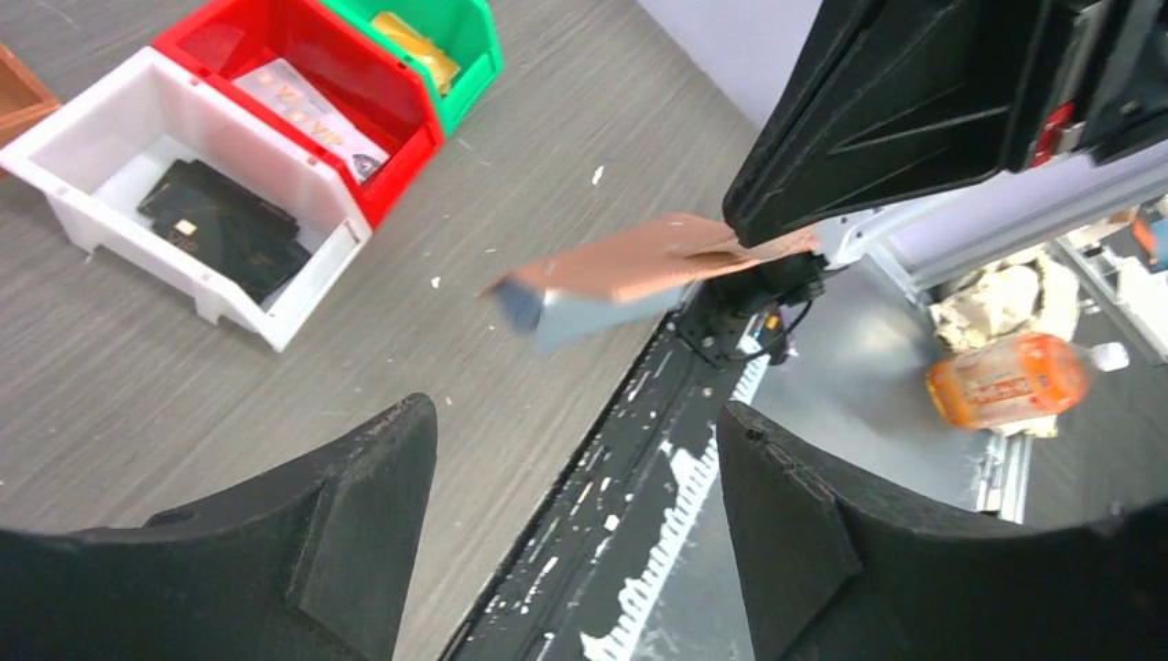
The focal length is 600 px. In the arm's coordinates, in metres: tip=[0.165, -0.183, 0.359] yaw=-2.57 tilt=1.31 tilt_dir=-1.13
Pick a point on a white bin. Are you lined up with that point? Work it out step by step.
White bin: pixel (148, 117)
Where the gripper would land if lowered vertically: (369, 524)
Offset right in the picture ~ -0.196 m
Offset up in the picture ~ 0.266 m
Picture right, in the arm's axes = (cos(yaw), sin(yaw)) = (cos(-2.57), sin(-2.57)) = (-0.841, -0.541)
Picture up, in the arm's axes = (-sin(yaw), cos(yaw)) = (0.541, -0.841)
Move = offset right * picture right + offset up * picture up = -0.196 * (-0.841, -0.541) + 0.266 * (0.541, -0.841) = (0.309, -0.118) m
New position = tip + move = (0.165, -0.183) + (0.309, -0.118) = (0.474, -0.301) m
Distance to move = sqrt(0.309**2 + (-0.118)**2) = 0.331 m
Lined up (within 0.02 m)? 0.331 >= 0.02, so no
